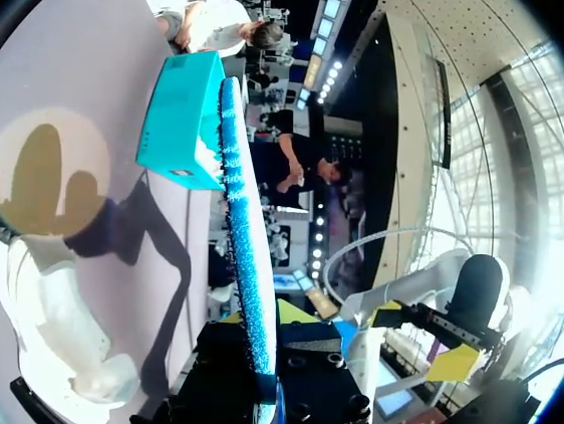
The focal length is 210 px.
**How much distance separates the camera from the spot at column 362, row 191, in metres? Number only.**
6.22

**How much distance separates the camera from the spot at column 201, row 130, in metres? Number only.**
0.73

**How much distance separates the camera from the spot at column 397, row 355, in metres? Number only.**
3.59

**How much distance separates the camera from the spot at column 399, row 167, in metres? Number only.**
5.36

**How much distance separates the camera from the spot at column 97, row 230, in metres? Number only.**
0.25

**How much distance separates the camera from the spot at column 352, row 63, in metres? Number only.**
5.64

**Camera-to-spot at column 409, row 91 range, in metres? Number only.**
5.03

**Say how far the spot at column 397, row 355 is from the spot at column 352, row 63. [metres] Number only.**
8.57

